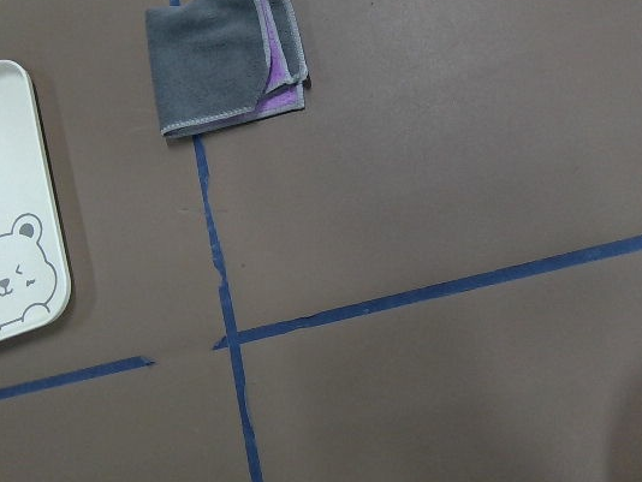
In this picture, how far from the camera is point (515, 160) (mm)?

About 414 mm from the camera.

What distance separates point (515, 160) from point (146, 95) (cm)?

roughly 32.7 cm

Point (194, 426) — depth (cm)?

Close to 45.5 cm.

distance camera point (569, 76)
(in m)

Approximately 0.411 m.

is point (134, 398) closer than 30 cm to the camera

No

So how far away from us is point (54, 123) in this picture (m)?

Looks like 0.531 m.

